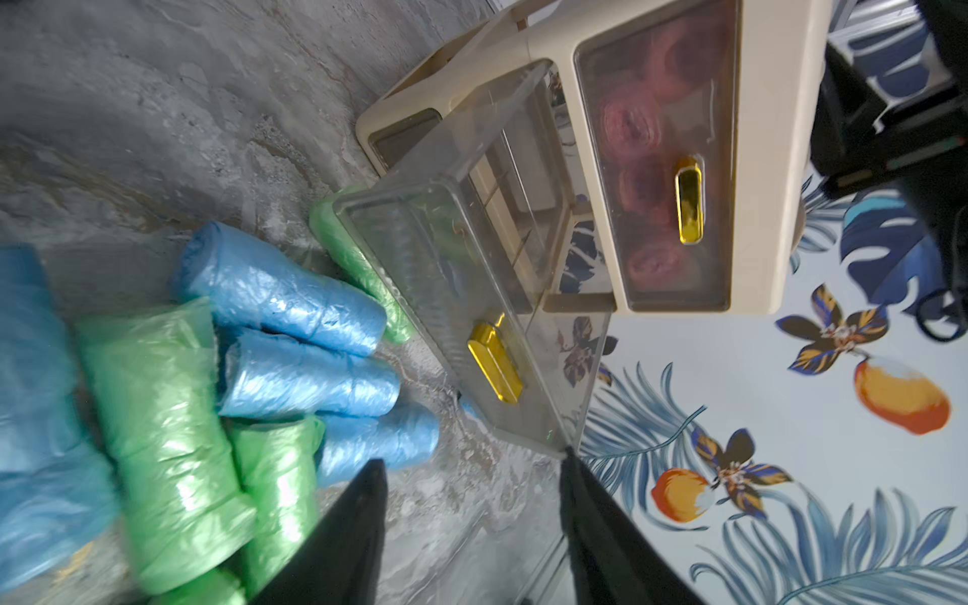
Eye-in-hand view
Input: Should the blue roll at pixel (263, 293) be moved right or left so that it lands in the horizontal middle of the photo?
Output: Right
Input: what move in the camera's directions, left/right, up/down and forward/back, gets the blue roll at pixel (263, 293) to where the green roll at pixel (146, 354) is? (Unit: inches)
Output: Left 0.9 in, down 0.8 in, back 1.3 in
